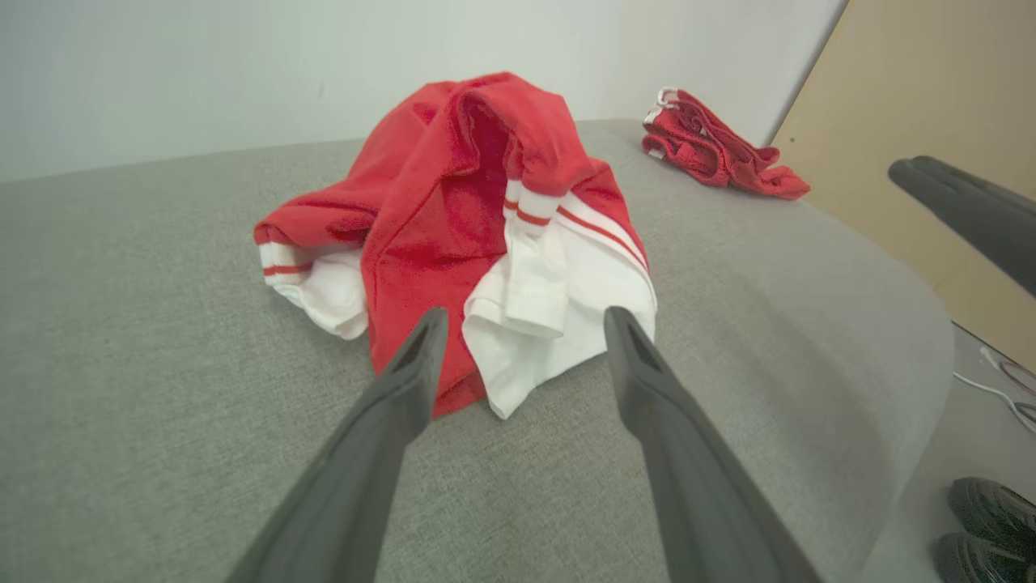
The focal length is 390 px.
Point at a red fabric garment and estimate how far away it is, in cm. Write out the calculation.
Location: (692, 140)
Opposite edges: (650, 113), (801, 196)
Size in pixels = √((801 - 650)² + (196 - 113)²) = 172 px
True size ≈ 20.0 cm
Distance = focal length · true size / size in pixels = 390 · 20.0 / 172 = 45.3 cm
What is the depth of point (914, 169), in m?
0.192
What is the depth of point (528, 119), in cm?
15.6
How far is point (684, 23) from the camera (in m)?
0.733
